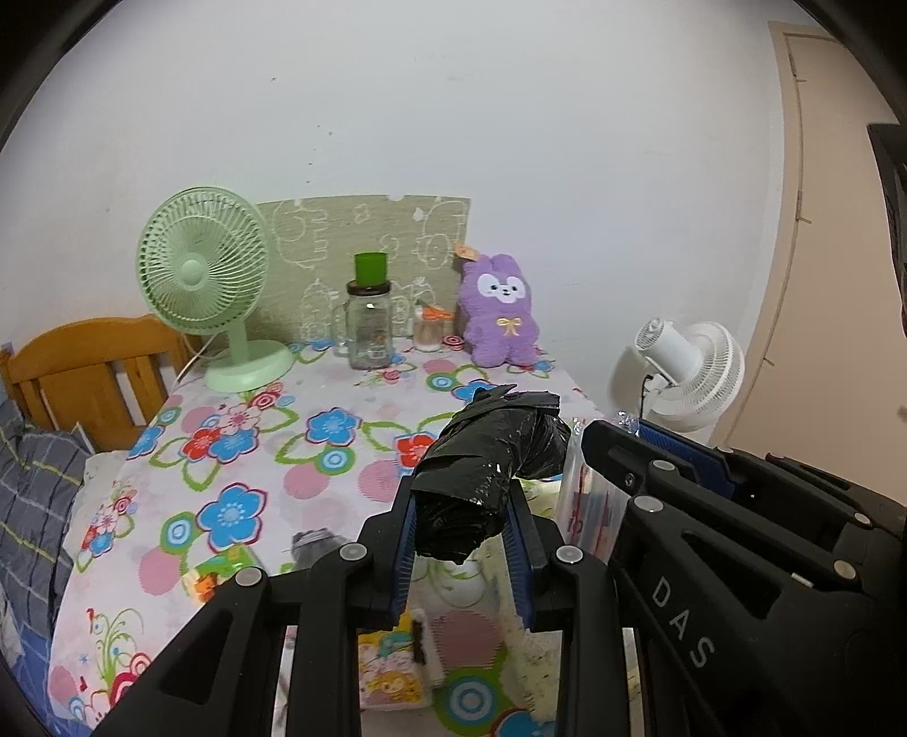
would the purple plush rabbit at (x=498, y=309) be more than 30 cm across no
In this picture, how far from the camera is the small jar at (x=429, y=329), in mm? approximately 619 mm
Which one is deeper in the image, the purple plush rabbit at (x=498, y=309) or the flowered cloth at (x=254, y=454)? the purple plush rabbit
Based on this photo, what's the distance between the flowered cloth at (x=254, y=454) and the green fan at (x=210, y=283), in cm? approximately 23.1 cm
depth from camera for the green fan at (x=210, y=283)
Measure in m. approximately 0.355 m
